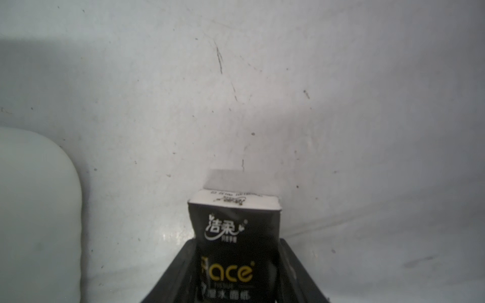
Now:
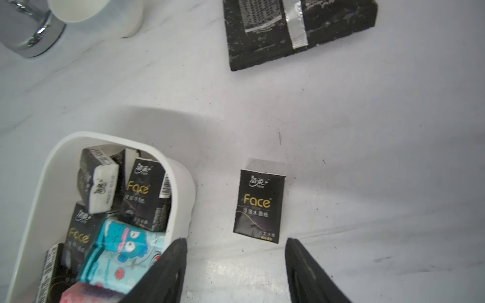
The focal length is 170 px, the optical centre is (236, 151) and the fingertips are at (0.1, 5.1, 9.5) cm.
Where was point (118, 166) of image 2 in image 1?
out of view
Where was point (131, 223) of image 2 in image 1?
out of view
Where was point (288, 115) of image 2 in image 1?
[230, 7]
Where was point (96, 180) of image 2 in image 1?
out of view
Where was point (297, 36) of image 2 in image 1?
out of view
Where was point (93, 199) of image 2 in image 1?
out of view
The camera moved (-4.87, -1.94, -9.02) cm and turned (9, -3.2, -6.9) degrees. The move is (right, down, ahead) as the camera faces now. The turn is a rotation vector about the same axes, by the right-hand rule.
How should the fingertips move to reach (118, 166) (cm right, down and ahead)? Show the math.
In image 1: out of view, so can't triangulate
Depth by eye ≈ 17.4 cm
Right of the camera = (x - centre x) · depth / focal length = (118 - 236) · 17.4 / 170 = -12.1 cm
Down from the camera = (y - centre y) · depth / focal length = (166 - 151) · 17.4 / 170 = 1.5 cm
Offset = (right, down, depth) - fingertips = (-12.1, 1.5, 17.4) - (0.1, 5.1, 9.5) = (-12.2, -3.6, 7.9) cm
Is that point where the fingertips would close? no
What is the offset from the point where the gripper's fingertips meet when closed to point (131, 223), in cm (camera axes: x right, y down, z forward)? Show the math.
In image 1: out of view, so can't triangulate
Depth by eye ≈ 16.6 cm
Right of the camera ≈ -10.2 cm
Down from the camera ≈ 6.6 cm
Offset = (right, down, depth) - fingertips = (-10.2, 6.6, 16.6) - (0.1, 5.1, 9.5) = (-10.3, 1.5, 7.1) cm
Is that point where the fingertips would close? no
